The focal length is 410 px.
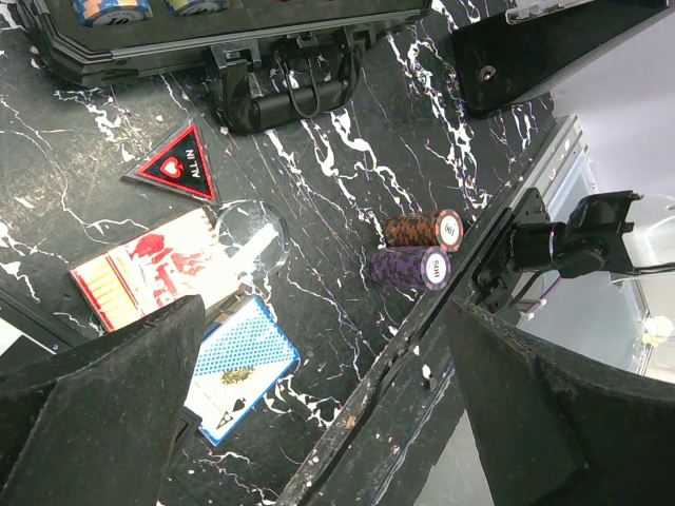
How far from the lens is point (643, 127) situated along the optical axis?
63.2cm

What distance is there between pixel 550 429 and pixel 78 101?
306 millimetres

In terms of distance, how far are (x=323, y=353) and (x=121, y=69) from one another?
0.27 meters

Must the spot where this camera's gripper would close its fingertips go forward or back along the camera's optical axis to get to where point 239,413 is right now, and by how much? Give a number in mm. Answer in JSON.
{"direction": "forward", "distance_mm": 153}

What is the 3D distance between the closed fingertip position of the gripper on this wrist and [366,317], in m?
0.26

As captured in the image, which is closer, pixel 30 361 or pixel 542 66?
pixel 30 361

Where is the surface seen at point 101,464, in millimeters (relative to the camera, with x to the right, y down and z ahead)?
(-46, 42, 82)

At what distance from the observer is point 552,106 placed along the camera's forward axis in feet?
2.12

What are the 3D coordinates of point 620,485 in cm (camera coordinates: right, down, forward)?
(4.6, 3.6, 6.5)

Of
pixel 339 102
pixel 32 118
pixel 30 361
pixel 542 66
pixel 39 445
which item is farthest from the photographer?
pixel 542 66

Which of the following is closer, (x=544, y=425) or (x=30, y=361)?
(x=544, y=425)

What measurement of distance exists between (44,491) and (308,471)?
33.5cm

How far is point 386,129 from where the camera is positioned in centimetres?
42.7

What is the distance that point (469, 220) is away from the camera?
0.51 meters

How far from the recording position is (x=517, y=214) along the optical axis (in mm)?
562

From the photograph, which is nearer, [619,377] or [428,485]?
[619,377]

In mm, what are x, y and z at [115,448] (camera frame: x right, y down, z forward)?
(-46, 41, 87)

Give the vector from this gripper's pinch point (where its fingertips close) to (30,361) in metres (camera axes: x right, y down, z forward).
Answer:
(-0.166, 0.040, 0.079)

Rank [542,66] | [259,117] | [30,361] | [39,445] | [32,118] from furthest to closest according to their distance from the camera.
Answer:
1. [542,66]
2. [259,117]
3. [32,118]
4. [30,361]
5. [39,445]

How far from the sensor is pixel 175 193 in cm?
29.6

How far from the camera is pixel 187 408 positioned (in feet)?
0.92

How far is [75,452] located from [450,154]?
484 mm

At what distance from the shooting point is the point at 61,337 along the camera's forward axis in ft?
0.78

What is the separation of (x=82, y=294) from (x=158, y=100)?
0.14 meters

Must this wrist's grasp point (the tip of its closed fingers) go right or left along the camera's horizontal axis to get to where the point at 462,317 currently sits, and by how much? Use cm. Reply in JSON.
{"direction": "right", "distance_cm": 4.4}

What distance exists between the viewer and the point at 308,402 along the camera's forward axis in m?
0.36

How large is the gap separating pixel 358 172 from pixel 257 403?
229 mm
